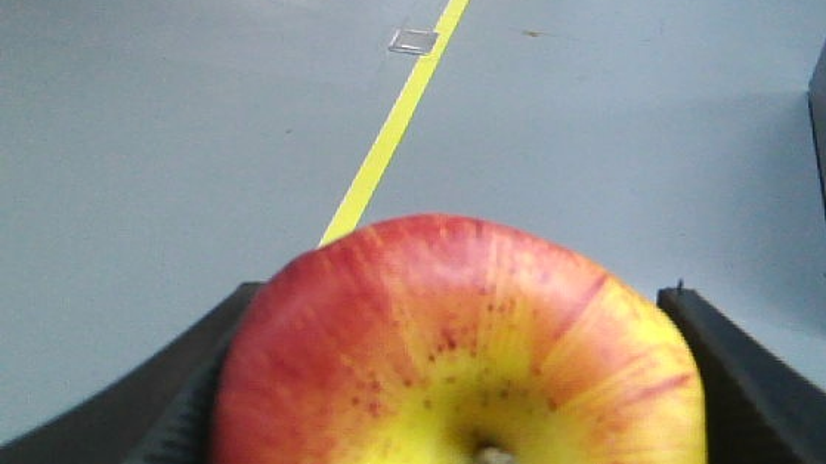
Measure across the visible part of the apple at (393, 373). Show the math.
Physical size: about 6.3 cm
Opposite edges: (222, 373), (698, 373)
Size in the image = 698 - 222 = 476 px
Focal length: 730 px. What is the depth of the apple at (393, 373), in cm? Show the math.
Distance from the camera = focal length * physical size / size in the image = 730 * 6.3 / 476 = 9.7 cm
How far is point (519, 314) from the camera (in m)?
0.096
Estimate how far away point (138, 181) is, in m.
1.661
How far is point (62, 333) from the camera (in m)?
1.358
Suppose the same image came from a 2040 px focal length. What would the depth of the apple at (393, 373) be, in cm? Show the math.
Distance from the camera = focal length * physical size / size in the image = 2040 * 6.3 / 476 = 27.0 cm
